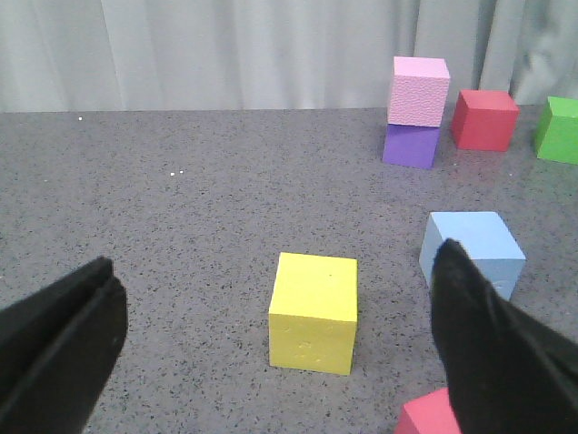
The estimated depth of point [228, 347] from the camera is 357mm.
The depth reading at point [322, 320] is 303mm.
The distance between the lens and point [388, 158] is 565mm.
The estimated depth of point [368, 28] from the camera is 630mm.
